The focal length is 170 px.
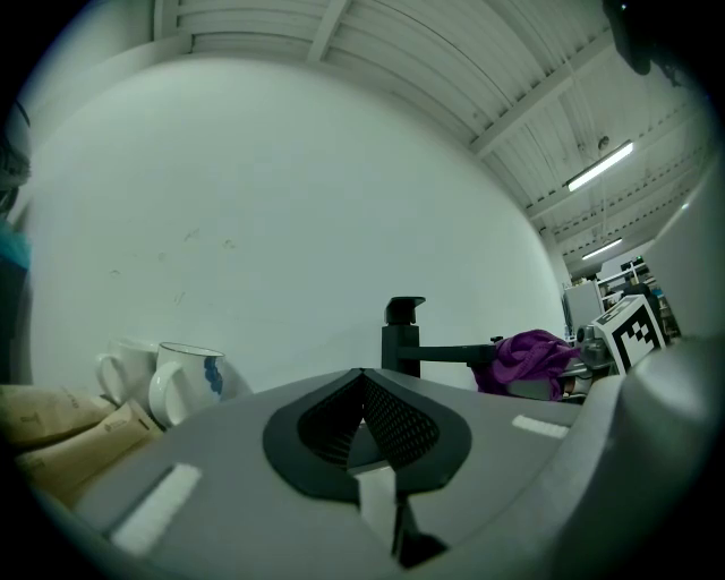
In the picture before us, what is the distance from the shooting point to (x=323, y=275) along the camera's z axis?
0.277 metres

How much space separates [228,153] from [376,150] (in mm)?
439

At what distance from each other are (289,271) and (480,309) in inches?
20.57

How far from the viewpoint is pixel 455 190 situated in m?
0.658

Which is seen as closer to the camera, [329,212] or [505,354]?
[505,354]

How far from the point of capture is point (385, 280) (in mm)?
328

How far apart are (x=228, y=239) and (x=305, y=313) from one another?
171 millimetres

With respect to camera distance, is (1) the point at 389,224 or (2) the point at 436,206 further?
(2) the point at 436,206

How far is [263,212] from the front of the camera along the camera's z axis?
26.1 cm

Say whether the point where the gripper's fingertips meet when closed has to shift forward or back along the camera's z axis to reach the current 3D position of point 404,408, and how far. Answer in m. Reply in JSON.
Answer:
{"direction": "back", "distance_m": 0.042}

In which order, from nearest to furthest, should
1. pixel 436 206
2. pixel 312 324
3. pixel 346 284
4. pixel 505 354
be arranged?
pixel 505 354 < pixel 312 324 < pixel 346 284 < pixel 436 206

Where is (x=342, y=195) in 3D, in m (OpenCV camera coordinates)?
(-0.044, -0.203, 0.348)

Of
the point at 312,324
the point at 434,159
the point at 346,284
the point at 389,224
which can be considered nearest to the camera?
the point at 312,324

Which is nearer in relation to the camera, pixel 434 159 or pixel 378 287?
pixel 378 287

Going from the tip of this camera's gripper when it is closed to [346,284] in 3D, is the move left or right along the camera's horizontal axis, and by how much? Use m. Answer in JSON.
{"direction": "left", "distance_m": 0.037}

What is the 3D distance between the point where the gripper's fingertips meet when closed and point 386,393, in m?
0.029

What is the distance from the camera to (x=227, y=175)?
0.245 metres

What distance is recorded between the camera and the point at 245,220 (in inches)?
9.57

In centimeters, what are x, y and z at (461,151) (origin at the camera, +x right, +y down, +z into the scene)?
(85.3, -118.1, 112.2)

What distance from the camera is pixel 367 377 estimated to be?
9.9 centimetres

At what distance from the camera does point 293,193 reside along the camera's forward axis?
0.975 ft

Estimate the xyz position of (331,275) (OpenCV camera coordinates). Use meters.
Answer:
(-0.053, -0.020, 0.283)

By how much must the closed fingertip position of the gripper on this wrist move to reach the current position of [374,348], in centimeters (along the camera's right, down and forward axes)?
(1.1, 4.9, 16.8)

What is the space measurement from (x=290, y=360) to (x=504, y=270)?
88.7cm

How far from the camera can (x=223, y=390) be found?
0.168 metres

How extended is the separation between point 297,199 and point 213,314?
9.64 inches

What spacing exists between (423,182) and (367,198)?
0.302 m
